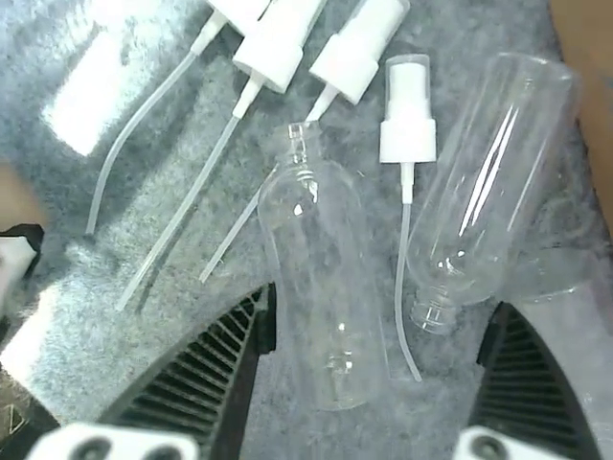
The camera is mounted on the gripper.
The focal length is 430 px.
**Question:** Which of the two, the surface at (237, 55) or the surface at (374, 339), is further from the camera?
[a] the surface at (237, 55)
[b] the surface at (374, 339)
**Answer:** [b] the surface at (374, 339)

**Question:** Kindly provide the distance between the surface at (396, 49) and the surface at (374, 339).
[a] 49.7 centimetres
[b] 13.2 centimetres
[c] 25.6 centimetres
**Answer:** [b] 13.2 centimetres

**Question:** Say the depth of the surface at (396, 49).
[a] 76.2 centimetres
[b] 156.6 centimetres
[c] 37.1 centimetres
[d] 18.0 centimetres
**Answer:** [d] 18.0 centimetres

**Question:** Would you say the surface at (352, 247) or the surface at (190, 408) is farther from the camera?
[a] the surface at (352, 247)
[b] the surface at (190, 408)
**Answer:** [a] the surface at (352, 247)

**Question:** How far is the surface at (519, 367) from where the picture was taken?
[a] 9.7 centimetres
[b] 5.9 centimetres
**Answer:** [a] 9.7 centimetres

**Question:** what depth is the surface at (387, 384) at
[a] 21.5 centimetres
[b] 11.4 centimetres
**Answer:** [a] 21.5 centimetres

